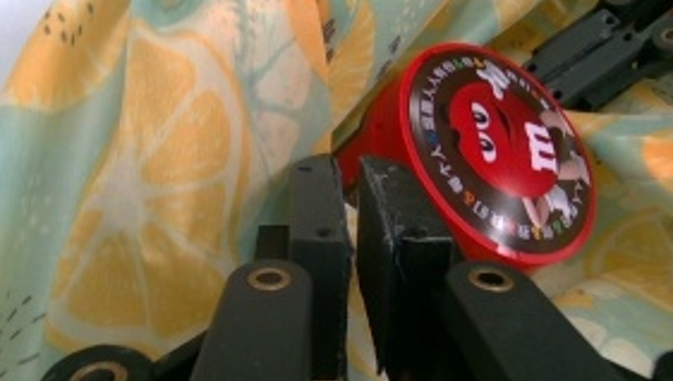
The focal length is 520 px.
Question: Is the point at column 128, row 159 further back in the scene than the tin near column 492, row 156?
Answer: No

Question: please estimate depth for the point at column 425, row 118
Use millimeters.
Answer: 128 millimeters

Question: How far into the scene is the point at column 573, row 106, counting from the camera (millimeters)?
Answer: 179 millimeters

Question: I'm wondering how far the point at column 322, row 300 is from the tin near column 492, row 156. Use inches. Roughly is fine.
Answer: 3 inches

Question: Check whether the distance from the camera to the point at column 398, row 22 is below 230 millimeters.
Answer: Yes

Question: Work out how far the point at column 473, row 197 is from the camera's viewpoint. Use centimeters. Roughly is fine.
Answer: 12 centimeters

